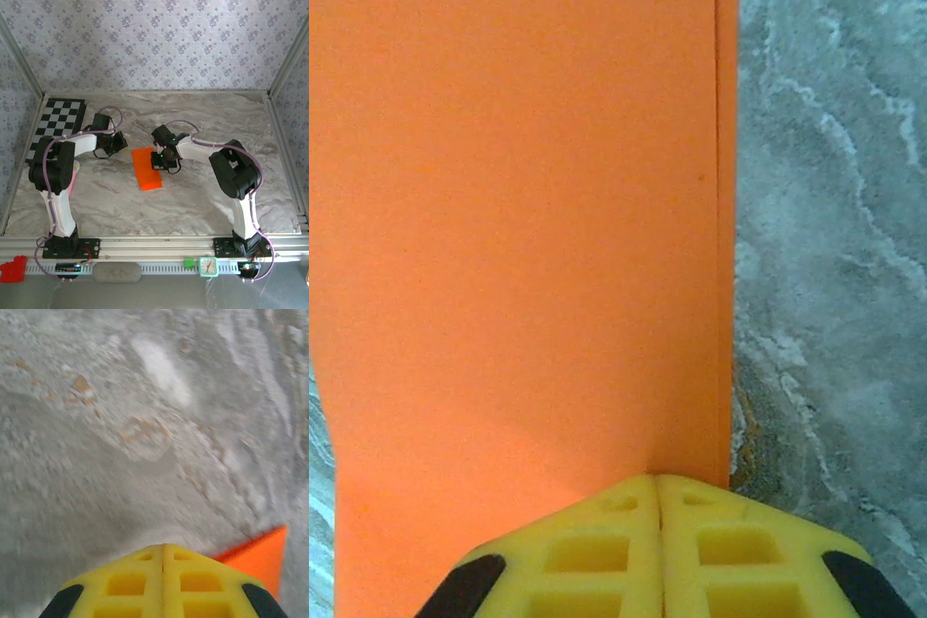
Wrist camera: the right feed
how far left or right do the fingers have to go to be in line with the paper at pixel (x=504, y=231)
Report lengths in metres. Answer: left by 0.028m
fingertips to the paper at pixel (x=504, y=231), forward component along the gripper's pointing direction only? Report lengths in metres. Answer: around 0.015m
